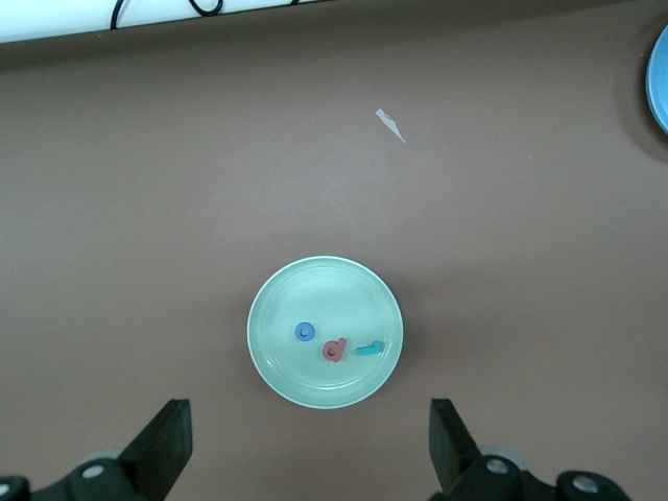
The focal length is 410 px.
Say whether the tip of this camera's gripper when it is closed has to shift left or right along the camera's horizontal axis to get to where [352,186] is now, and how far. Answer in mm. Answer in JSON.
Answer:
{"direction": "right", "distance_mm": 30}

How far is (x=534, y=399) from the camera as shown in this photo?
539 millimetres

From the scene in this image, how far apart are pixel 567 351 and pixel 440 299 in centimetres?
18.3

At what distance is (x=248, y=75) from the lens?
1.699 feet

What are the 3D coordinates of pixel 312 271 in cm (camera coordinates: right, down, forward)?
(-3.2, 2.2, 52.2)

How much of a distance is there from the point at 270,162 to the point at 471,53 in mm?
291

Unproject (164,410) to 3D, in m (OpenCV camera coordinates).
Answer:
(-0.059, 0.053, 0.137)

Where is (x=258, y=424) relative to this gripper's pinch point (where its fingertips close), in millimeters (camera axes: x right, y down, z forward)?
(-97, 168, 384)

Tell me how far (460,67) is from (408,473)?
54.2 cm

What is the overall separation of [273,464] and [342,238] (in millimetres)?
324

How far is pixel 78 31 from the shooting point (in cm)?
51.8

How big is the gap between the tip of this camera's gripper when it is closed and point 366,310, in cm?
36.7

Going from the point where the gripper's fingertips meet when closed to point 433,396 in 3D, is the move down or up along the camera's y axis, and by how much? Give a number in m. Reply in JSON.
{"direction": "down", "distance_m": 0.127}

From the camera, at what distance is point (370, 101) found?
0.52 meters

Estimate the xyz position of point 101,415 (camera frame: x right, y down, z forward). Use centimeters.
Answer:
(-32.4, 22.1, 55.2)

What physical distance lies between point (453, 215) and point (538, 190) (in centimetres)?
11.4

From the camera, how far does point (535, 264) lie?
527 millimetres

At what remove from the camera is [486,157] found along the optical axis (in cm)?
51.9

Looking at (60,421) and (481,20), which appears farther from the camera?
(60,421)

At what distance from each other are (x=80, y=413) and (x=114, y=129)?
38.8 centimetres

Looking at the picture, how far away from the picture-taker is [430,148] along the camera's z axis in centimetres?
52.0

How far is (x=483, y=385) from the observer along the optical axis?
1.768 feet

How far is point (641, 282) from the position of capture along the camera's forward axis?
1.726 ft

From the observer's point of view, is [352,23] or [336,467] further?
[336,467]
